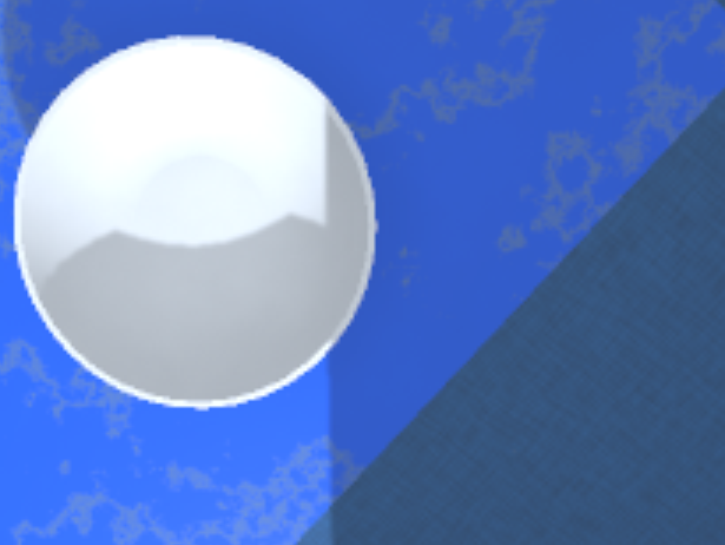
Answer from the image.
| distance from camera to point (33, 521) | 39.5 centimeters |
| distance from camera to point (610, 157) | 39.6 centimeters |
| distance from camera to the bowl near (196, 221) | 37.9 centimeters |
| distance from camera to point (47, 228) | 35.0 centimeters |
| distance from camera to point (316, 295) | 37.2 centimeters |
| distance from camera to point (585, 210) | 39.8 centimeters |
